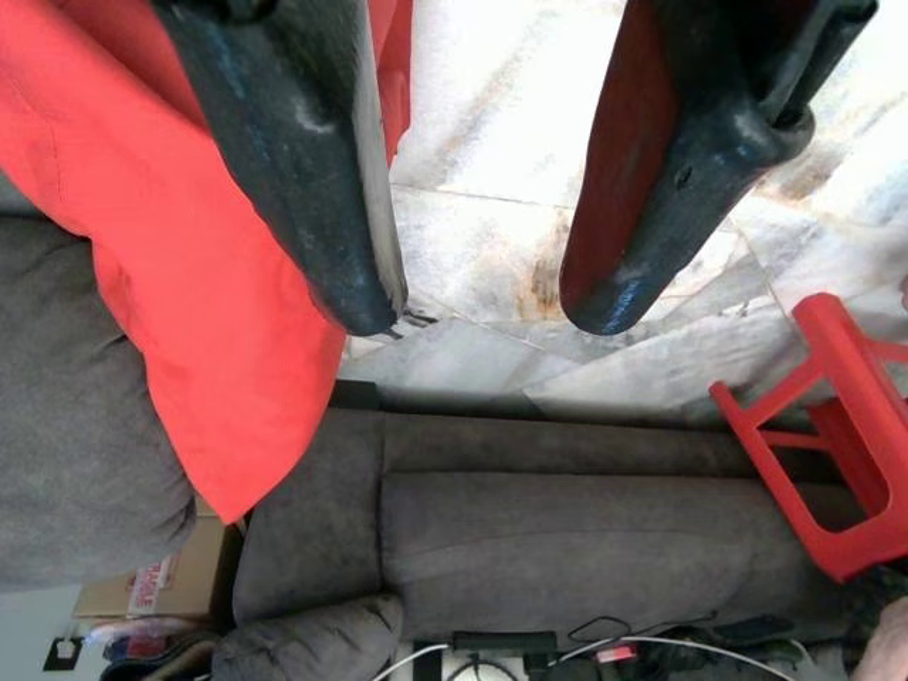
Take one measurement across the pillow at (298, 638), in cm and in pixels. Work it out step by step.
Real span ≈ 26.1 cm
Opposite edges: (223, 638), (399, 638)
Apparent span = 399 − 223 = 176 px
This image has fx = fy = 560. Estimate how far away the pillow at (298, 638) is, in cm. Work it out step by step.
Depth = focal length × real span / apparent span = 560 × 26.1 / 176 = 83.0 cm
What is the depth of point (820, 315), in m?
1.018
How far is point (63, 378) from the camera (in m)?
0.307
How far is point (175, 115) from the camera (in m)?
0.200
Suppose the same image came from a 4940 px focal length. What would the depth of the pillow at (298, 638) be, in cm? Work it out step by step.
Depth = focal length × real span / apparent span = 4940 × 26.1 / 176 = 732.6 cm
